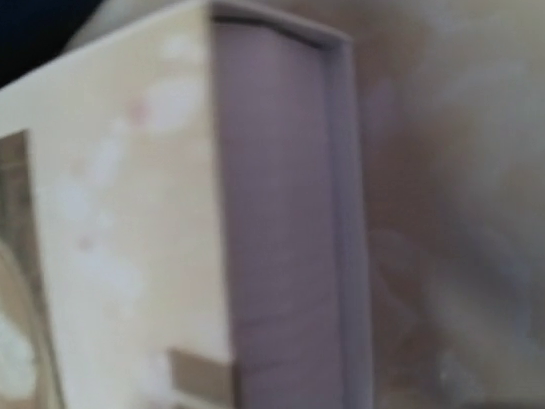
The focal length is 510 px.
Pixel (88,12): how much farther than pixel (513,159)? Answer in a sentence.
Pixel (88,12) sits 89 mm further back.
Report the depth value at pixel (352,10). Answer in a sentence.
I'd say 118 mm.
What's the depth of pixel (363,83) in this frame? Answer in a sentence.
The camera is 119 mm from pixel (363,83).
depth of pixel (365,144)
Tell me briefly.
120 mm.
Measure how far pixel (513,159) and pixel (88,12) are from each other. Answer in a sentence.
My estimate is 166 mm.
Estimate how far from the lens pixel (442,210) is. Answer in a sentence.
The camera is 110 mm from pixel (442,210).
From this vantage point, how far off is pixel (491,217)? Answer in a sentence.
It's 103 mm away.
